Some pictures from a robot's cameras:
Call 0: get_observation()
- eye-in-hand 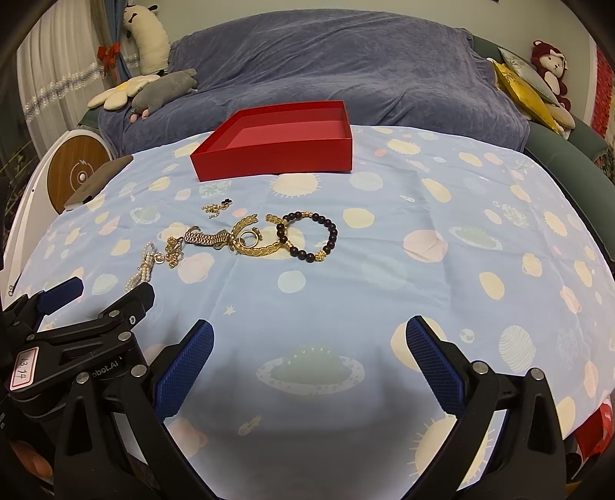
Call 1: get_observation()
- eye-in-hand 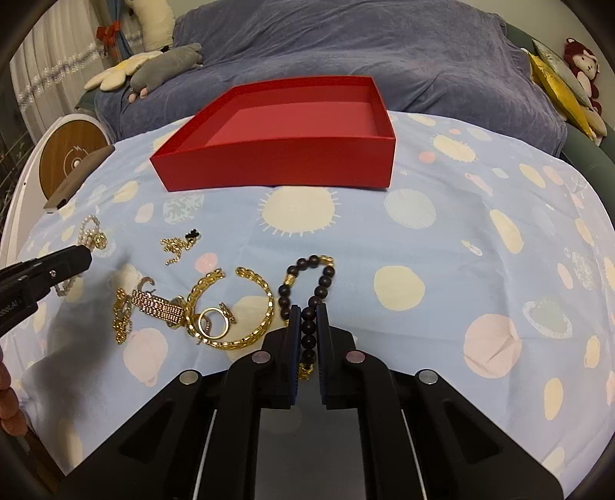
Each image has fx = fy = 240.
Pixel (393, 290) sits fourteen centimetres from the camera.
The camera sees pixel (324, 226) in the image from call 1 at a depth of eighteen centimetres.
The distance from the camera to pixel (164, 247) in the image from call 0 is twenty-five centimetres.
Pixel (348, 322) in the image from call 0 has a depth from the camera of eighteen centimetres.
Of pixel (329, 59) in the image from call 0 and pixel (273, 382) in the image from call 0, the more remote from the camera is pixel (329, 59) in the image from call 0.
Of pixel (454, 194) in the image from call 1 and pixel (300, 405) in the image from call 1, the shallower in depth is pixel (300, 405) in the image from call 1.
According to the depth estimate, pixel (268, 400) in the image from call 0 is fourteen centimetres from the camera.
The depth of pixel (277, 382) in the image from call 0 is fifteen centimetres.
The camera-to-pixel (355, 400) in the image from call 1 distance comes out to six centimetres.
